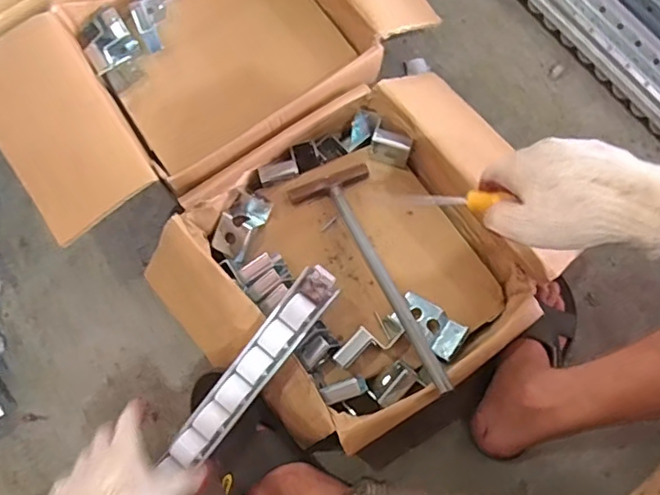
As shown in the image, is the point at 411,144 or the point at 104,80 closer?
the point at 411,144

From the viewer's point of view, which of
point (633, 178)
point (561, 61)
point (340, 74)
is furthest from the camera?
point (561, 61)

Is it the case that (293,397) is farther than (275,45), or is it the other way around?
(275,45)

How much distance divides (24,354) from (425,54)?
70.1cm

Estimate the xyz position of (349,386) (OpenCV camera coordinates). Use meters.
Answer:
(0.021, 0.154, 0.607)

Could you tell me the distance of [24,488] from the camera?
65.2cm

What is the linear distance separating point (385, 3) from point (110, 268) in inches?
19.88

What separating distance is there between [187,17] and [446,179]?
1.403 feet

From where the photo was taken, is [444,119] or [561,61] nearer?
[444,119]

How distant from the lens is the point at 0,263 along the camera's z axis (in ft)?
2.406

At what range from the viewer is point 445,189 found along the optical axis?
686 millimetres

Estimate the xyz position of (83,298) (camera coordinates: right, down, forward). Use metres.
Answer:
(-0.324, 0.067, 0.720)

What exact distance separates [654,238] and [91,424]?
0.639 meters

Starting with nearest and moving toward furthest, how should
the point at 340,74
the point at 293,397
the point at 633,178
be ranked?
the point at 633,178, the point at 293,397, the point at 340,74

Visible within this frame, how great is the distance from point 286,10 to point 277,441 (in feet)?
1.881

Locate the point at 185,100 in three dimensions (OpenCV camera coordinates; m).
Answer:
(-0.191, -0.195, 0.723)

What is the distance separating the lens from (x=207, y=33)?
2.469ft

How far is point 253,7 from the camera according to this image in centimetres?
77.1

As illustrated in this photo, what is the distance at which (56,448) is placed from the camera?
668mm

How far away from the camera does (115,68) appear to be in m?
0.720

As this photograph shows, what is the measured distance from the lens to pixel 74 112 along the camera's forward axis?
0.633m

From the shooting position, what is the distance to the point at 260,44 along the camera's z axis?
74.9cm

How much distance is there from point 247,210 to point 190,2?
0.324 m
